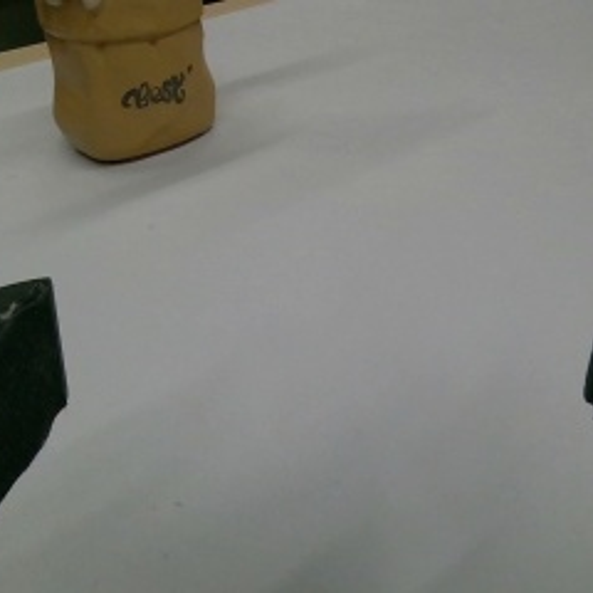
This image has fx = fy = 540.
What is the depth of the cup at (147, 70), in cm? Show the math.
Actual size ≈ 7.2 cm
Opposite edges: (54, 85), (203, 61)
Size in the image = √((203 − 54)² + (85 − 61)²) = 151 px
Distance = focal length × actual size ÷ size in the image = 540 × 7.2 ÷ 151 = 25.7 cm
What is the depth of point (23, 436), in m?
0.08
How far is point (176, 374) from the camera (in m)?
0.18
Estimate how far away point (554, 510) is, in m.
0.14
